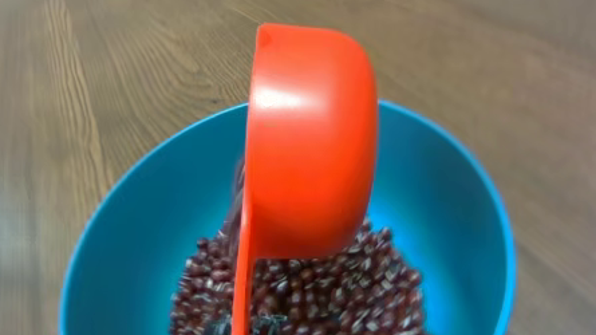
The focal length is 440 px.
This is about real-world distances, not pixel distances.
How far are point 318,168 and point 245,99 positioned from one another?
322mm

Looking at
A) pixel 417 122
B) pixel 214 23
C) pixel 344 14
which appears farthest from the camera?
pixel 214 23

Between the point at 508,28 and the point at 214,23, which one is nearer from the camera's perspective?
the point at 508,28

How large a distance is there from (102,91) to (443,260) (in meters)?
0.421

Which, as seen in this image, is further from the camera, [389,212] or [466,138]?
[466,138]

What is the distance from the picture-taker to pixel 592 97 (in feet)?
1.079

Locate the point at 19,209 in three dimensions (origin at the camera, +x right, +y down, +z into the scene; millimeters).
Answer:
(-248, 37, 361)

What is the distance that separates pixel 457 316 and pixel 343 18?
37.5cm

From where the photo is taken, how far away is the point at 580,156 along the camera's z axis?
0.295 m

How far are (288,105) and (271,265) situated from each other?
0.132 m

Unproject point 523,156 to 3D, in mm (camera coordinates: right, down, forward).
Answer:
(147, -7, 303)

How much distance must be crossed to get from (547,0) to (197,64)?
341mm

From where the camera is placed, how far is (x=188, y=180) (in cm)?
22.7

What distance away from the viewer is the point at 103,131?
419 mm

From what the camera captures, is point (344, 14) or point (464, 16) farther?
point (344, 14)

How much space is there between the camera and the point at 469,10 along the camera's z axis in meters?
0.440

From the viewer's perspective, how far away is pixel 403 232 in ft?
0.706

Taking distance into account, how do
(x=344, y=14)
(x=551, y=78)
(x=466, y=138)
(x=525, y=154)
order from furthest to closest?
(x=344, y=14) > (x=551, y=78) > (x=466, y=138) > (x=525, y=154)

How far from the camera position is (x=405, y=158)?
0.663ft

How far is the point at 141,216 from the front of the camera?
209 millimetres

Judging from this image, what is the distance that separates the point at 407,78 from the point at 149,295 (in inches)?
11.07

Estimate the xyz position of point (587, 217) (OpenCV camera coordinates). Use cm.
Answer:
(16.3, 2.9, 26.3)

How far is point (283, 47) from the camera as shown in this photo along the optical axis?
0.355ft
